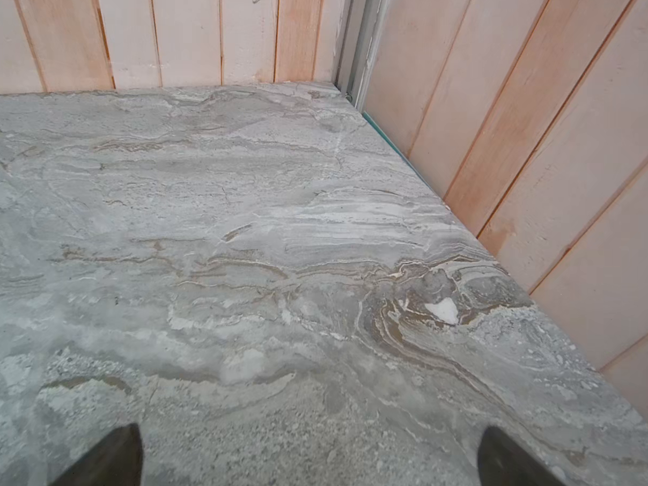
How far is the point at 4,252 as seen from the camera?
208mm

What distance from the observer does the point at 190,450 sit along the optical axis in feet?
0.515

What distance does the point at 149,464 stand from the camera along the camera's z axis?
0.495ft

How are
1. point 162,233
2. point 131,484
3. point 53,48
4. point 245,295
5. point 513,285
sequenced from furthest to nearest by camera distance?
point 53,48, point 513,285, point 162,233, point 245,295, point 131,484

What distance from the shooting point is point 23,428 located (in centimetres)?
15.1

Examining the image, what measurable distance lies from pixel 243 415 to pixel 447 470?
0.099 m

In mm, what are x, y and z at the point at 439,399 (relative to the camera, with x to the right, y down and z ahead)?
(61, 77, 194)

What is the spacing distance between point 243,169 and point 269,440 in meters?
0.204

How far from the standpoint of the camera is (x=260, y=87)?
0.422 m

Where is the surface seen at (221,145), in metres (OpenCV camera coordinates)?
(-0.095, -0.084, 0.325)

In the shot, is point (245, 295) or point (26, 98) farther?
point (26, 98)

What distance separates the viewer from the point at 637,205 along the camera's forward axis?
0.231 metres

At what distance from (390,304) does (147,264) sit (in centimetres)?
15.5

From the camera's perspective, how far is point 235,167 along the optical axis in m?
0.305

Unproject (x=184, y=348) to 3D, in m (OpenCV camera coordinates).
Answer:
(-0.075, 0.052, 0.188)

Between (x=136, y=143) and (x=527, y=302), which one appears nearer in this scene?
(x=527, y=302)

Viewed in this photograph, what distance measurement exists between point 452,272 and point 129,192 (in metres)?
0.244

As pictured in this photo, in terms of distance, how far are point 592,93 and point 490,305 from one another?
144mm

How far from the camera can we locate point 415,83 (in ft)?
1.211

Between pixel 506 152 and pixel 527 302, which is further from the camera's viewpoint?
pixel 506 152

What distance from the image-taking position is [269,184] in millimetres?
298

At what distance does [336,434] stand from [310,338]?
0.049m

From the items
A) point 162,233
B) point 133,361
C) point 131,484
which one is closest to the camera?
point 131,484
